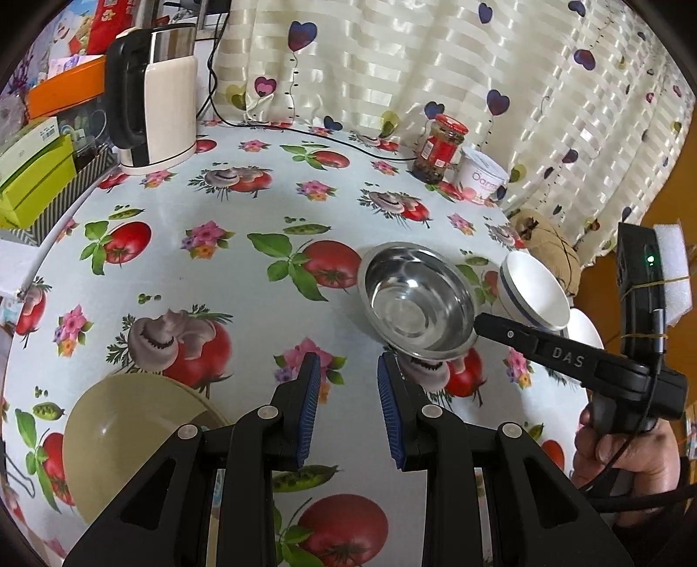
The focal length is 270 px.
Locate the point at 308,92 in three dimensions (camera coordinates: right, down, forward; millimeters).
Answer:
(-75, -393, 414)

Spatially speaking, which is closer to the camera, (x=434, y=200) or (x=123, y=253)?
(x=123, y=253)

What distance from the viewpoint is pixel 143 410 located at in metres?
0.14

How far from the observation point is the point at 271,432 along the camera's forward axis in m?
0.07

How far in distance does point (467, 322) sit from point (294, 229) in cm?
21.1

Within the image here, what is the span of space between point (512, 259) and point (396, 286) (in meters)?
0.14

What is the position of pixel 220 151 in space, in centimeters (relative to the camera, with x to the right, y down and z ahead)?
(-21.3, -23.7, 37.1)

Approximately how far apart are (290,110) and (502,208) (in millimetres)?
616

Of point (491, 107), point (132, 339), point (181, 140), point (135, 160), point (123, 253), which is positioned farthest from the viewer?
point (491, 107)

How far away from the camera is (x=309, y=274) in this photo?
26.5cm

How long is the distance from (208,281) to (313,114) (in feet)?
1.45

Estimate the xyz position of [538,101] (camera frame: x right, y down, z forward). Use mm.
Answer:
(396, -393, 335)

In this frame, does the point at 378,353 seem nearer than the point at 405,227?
Yes

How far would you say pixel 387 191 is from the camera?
0.41 meters

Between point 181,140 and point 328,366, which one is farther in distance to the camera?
point 181,140

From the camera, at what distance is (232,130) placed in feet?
1.42

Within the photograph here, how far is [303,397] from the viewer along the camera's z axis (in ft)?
0.28

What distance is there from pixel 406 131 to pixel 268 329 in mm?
516

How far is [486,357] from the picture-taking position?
0.26 meters

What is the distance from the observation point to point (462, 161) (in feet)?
1.48

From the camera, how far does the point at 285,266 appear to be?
263mm

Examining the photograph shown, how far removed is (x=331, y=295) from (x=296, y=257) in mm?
57

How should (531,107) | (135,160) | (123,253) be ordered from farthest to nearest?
(531,107), (135,160), (123,253)
